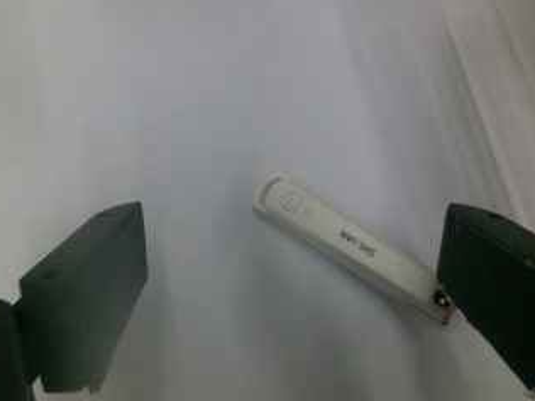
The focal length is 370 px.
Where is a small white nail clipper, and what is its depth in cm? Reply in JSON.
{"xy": [352, 247], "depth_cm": 11.5}
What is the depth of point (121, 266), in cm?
8.4
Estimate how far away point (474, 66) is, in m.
0.135
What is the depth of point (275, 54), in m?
0.147
